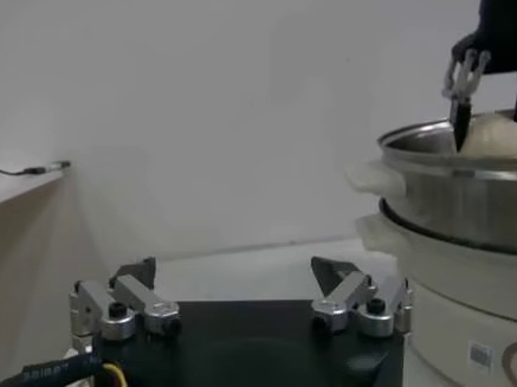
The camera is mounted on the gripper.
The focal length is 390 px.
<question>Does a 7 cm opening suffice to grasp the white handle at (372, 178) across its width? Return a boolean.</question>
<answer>True</answer>
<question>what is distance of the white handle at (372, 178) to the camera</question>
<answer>37 cm.</answer>
